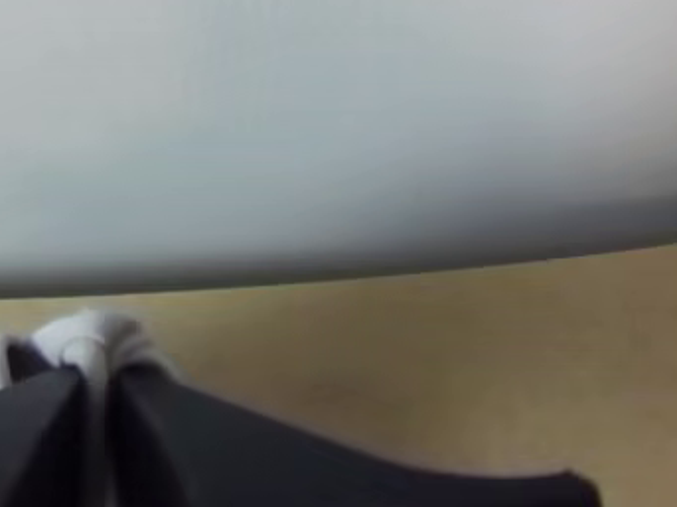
I need to know which of pixel (79, 46) and pixel (186, 194) is farther from the camera.
=> Probably pixel (186, 194).
How far from the camera would you say pixel (674, 87) is?
=> It's about 0.224 metres away.
What's farther from the viewpoint: pixel (500, 433) or pixel (397, 107)?
=> Pixel (397, 107) is the farther one.
